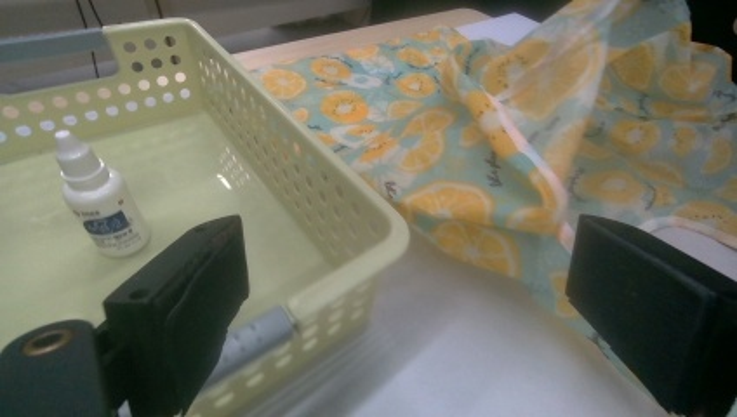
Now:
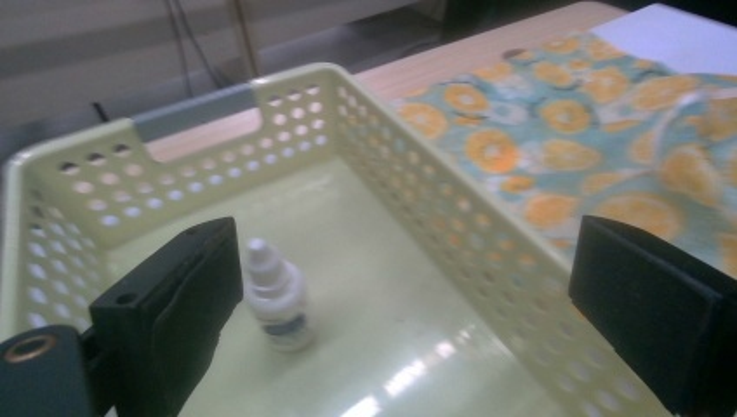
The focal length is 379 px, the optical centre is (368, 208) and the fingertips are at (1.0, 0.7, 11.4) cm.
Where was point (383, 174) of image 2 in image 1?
[239, 126]
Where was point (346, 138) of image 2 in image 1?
[207, 92]
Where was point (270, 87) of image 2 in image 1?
[123, 34]
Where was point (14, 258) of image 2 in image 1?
out of view
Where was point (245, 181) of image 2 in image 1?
[106, 125]
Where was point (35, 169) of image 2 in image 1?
out of view
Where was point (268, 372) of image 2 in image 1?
[94, 274]
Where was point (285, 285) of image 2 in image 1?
[101, 179]
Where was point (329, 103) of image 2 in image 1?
[189, 57]
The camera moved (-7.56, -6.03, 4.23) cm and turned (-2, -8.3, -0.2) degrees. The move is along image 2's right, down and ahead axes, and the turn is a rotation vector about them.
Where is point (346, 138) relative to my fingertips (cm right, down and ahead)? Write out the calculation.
Match in image 1: (207, 92)
Lens distortion: small
With the camera's turn undone = (207, 92) rotated by (2, 8.3, 0.2) degrees = (267, 83)
Disparity in x = 267 − 346 = -79 px
Pixels from centre = 267 − 368 = -101 px
Depth = (focal length × move right − pixels from centre × move ahead) ÷ disparity = (379 × (-7.56) − (-101) × 4.23) ÷ (-79) = (-2865.24 − (-427.23)) ÷ (-79) = -2438.01 ÷ (-79) = 30.9 cm
Right of the camera = (x − centre x) × depth ÷ focal length = (346 − 368) × 30.9 ÷ 379 = -1.8 cm
Down from the camera = (y − centre y) × depth ÷ focal length = (138 − 208) × 30.9 ÷ 379 = -5.7 cm
Offset = (right, down, depth) − fingertips = (-1.8, -5.7, 30.9) − (1.0, 0.7, 11.4) = (-2.8, -6.4, 19.5) cm
Between the fingers? no
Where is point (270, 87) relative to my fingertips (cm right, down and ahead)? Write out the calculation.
Match in image 1: (123, 34)
Lens distortion: small
With the camera's turn undone = (123, 34) rotated by (2, 8.3, 0.2) degrees = (192, 31)
Disparity in x = 192 − 270 = -78 px
Pixels from centre = 192 − 368 = -176 px
Depth = (focal length × move right − pixels from centre × move ahead) ÷ disparity = (379 × (-7.56) − (-176) × 4.23) ÷ (-78) = (-2865.24 − (-744.48)) ÷ (-78) = -2120.76 ÷ (-78) = 27.2 cm
Right of the camera ≈ -7.2 cm
Down from the camera ≈ -8.8 cm
Offset = (right, down, depth) − fingertips = (-7.2, -8.8, 27.2) − (1.0, 0.7, 11.4) = (-8.2, -9.5, 15.8) cm
Between the fingers? no
